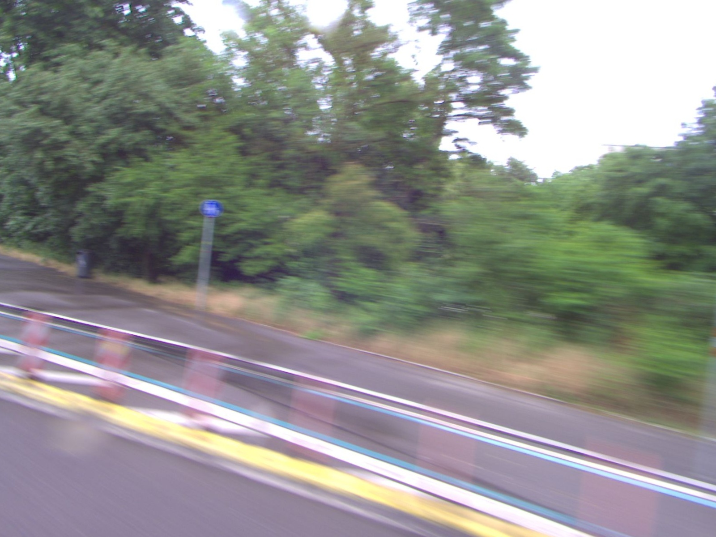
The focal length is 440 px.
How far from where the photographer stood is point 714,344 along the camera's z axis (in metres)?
7.03

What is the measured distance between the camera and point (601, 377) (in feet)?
21.0

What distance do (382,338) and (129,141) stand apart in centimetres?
1069

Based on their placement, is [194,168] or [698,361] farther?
[194,168]

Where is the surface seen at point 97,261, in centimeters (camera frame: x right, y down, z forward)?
(-1151, -30, 1917)

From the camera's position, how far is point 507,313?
7759mm

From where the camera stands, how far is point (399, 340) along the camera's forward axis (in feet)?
27.5

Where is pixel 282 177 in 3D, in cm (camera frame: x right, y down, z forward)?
(-254, -291, 1475)

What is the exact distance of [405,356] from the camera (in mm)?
8072

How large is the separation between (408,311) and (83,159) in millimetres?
10358

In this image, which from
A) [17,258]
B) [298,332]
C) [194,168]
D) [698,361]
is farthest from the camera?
[17,258]

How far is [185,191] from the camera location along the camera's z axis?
1139 cm

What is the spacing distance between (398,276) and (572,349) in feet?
13.0

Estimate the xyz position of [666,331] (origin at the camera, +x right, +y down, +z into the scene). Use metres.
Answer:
(5.15, 1.02, 7.53)

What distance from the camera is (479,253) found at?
26.2 feet

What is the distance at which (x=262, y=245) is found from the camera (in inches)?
475

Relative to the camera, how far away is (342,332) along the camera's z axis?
912 cm

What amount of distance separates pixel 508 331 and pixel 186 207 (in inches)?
344

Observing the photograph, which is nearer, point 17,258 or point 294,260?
point 294,260

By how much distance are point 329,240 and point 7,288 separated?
8366 millimetres

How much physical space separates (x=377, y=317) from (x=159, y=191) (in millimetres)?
7214

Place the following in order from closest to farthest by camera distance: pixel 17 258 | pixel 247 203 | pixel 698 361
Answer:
1. pixel 698 361
2. pixel 247 203
3. pixel 17 258

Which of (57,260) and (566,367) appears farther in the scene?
(57,260)
